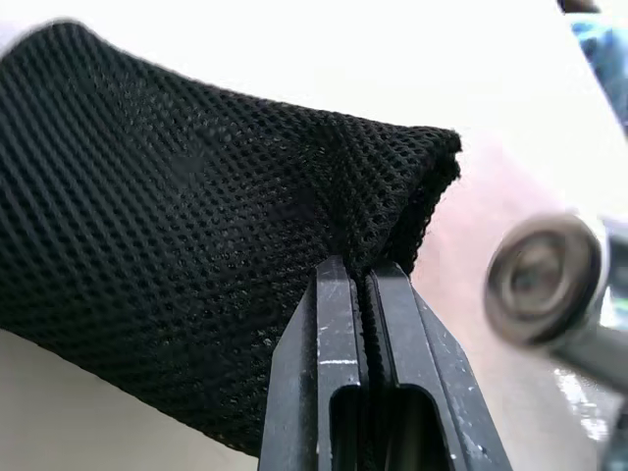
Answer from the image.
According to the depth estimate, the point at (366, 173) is 97 millimetres from the camera.
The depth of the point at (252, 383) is 87 millimetres.
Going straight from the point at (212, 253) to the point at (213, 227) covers 8 millimetres.
